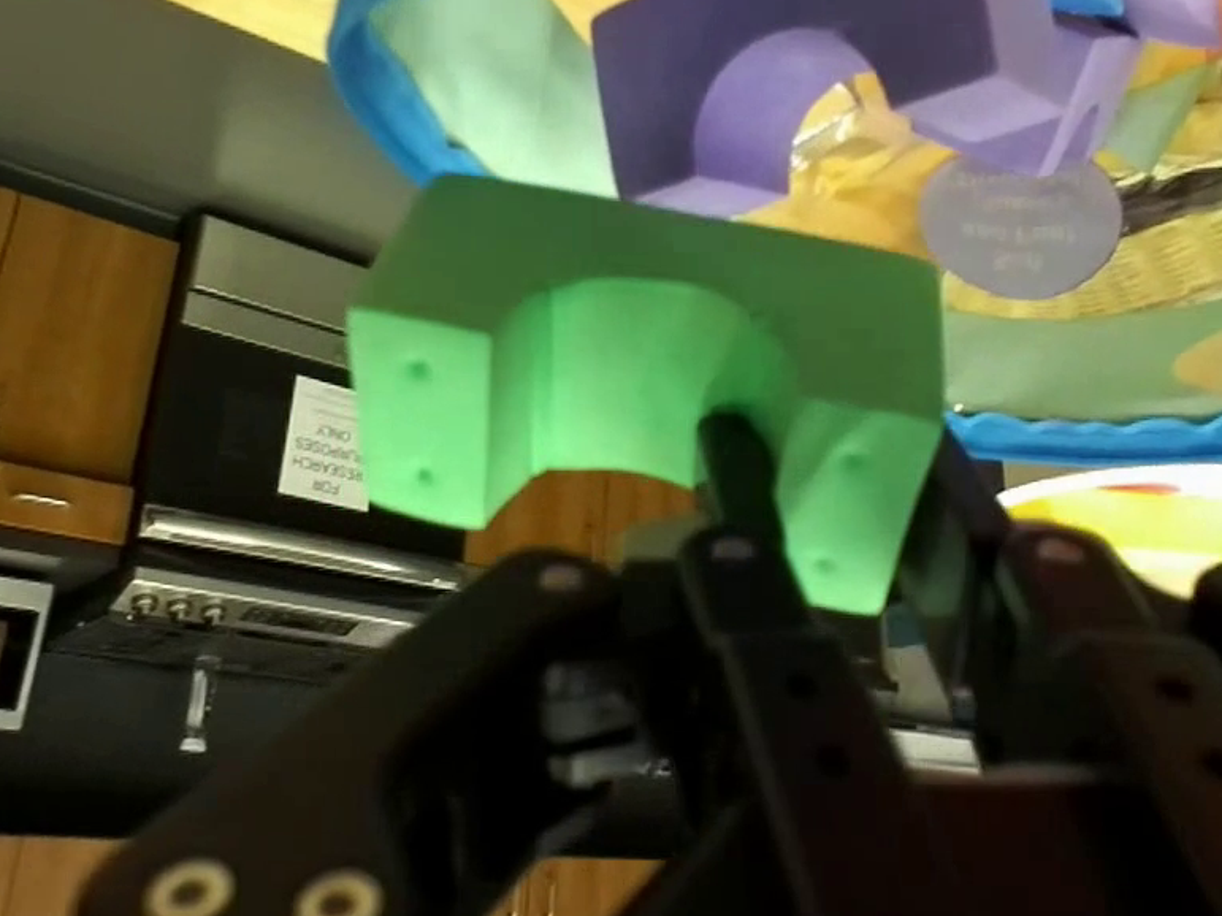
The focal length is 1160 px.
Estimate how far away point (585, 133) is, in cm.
25.3
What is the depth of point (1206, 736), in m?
0.090
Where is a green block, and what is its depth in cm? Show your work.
Location: (569, 320)
Edge pixels: (349, 318), (934, 447)
Span in the image = sqrt((934 - 349)^2 + (447 - 318)^2) = 599 px
True span ≈ 7.6 cm
Depth = focal length * true span / span in the image = 1160 * 7.6 / 599 = 14.7 cm
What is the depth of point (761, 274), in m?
0.163
